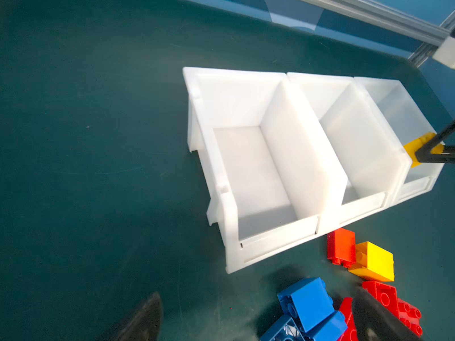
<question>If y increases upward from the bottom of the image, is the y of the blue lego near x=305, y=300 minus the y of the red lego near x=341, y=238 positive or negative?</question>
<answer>negative</answer>
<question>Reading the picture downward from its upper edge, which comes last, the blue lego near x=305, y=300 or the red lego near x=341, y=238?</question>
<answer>the blue lego</answer>
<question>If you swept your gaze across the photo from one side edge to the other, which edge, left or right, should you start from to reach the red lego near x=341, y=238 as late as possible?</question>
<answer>left</answer>
